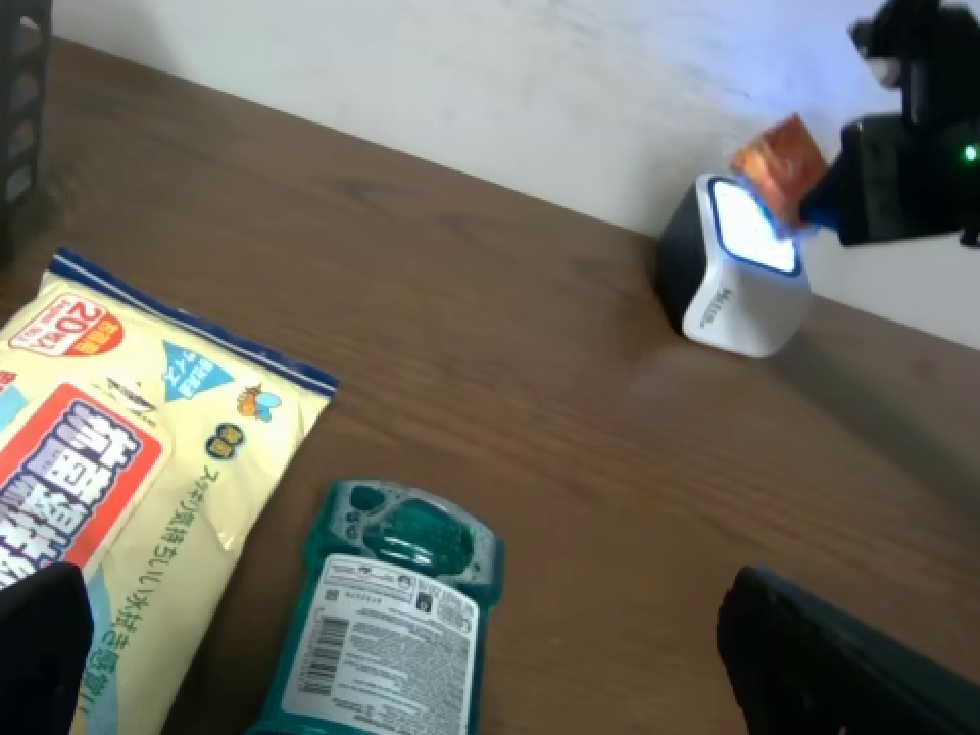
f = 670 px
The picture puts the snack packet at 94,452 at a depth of 22.6cm.
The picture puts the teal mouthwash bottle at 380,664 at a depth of 20.1cm.
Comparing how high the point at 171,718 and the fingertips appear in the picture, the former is lower.
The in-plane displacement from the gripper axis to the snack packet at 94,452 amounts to 10.5cm to the left and 5.3cm down.
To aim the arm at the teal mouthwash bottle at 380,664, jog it 0.6cm to the left and 9.7cm down.
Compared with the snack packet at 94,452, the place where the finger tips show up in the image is lower.
